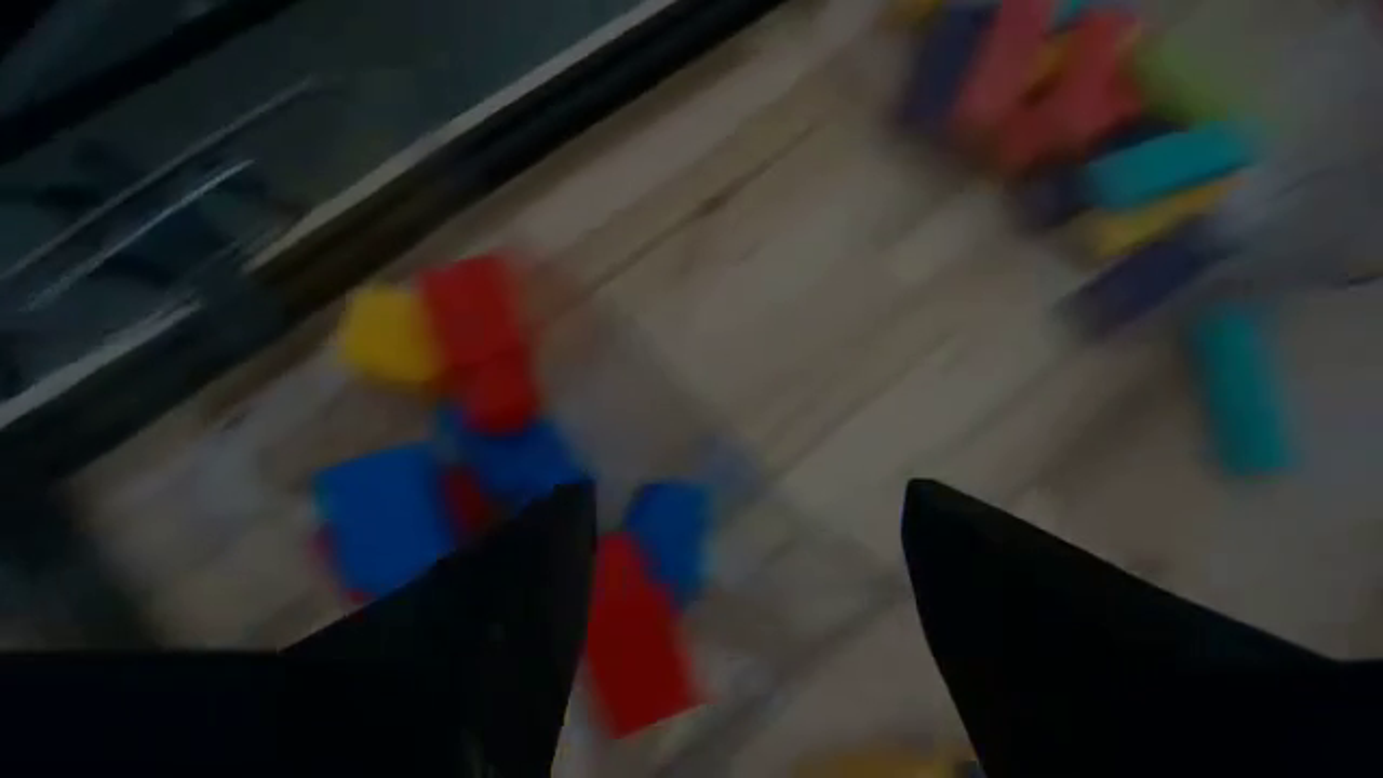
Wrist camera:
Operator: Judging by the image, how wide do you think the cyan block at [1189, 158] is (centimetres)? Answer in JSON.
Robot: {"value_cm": 2.5}
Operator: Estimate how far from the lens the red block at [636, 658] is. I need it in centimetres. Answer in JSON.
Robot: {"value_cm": 21.4}
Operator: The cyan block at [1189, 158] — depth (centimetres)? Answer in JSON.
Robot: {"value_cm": 31.0}
